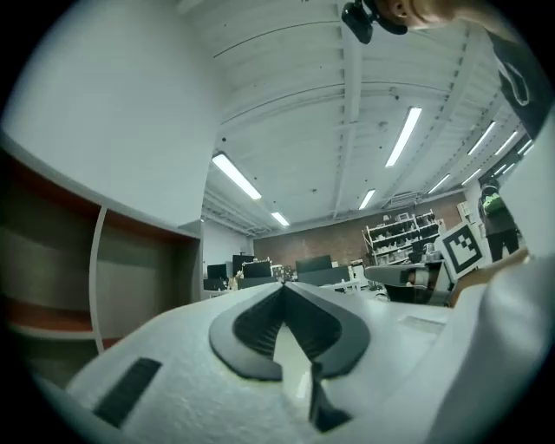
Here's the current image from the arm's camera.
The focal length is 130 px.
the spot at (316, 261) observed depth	2085 millimetres.
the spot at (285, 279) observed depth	2199 millimetres.
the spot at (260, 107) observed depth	1268 millimetres.
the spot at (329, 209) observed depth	4270 millimetres.
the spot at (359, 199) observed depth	3836 millimetres.
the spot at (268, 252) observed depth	4672 millimetres.
